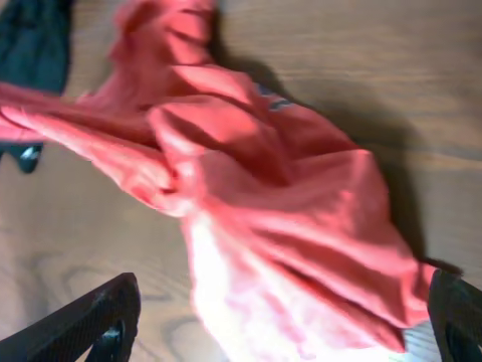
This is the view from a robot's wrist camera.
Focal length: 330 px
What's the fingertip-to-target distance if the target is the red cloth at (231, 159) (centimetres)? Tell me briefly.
18.4 cm, roughly.
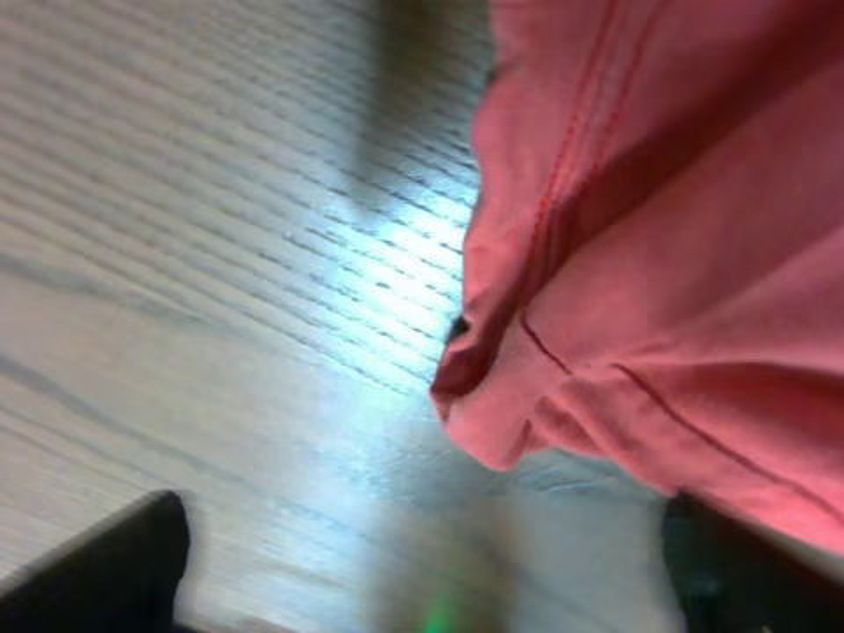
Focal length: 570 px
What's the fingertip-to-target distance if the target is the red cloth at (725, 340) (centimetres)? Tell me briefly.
6.9 cm, roughly.
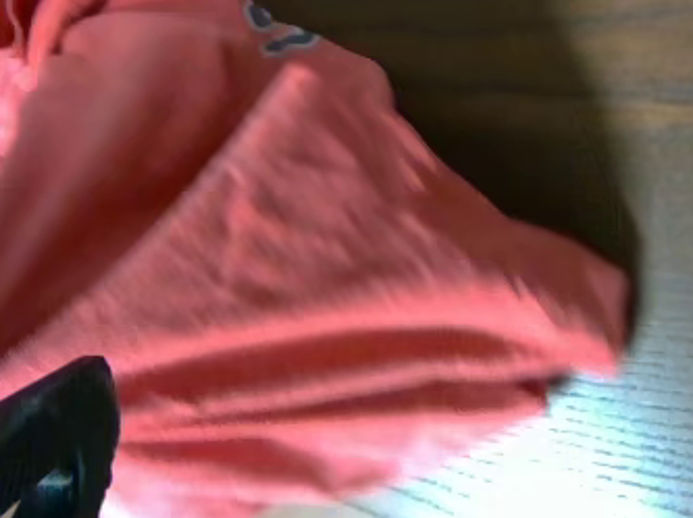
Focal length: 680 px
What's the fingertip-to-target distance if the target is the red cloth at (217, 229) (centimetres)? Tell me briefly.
15.1 cm, roughly.
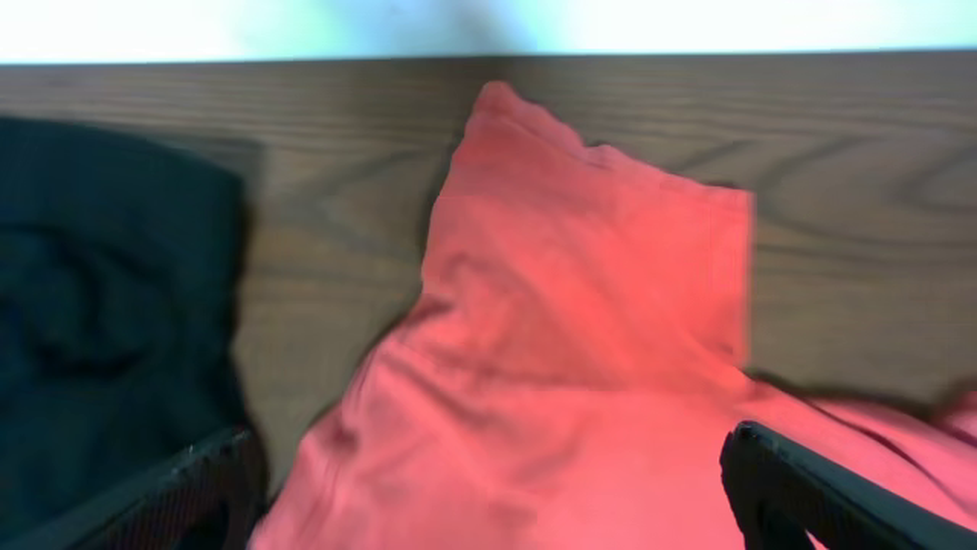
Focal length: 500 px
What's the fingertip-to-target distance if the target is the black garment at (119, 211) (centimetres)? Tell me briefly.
28.9 cm, roughly.
